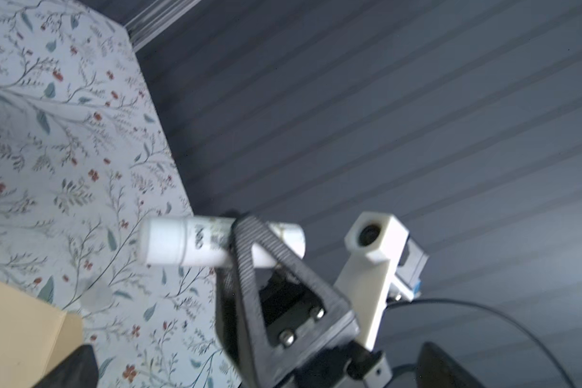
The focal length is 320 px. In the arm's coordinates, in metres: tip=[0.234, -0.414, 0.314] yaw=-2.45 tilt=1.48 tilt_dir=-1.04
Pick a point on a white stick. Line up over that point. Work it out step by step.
White stick: at (190, 241)
Where the gripper would land: below the picture
Error right in the picture ≈ 0.004 m
Error up in the picture ≈ 0.068 m
Picture right, in the arm's axes = (cos(yaw), sin(yaw)) = (cos(-2.45), sin(-2.45)) = (-0.770, -0.638)
Picture up, in the arm's axes = (-sin(yaw), cos(yaw)) = (0.638, -0.770)
Move = error right × picture right + error up × picture up = 0.004 × (-0.770, -0.638) + 0.068 × (0.638, -0.770) = (0.040, -0.055) m
Goal = tip + move = (0.234, -0.414) + (0.040, -0.055) = (0.274, -0.469) m
Length of the move = √(0.040² + (-0.055)²) = 0.068 m
Already lined up (within 0.02 m)? 0.068 ≥ 0.02, so no
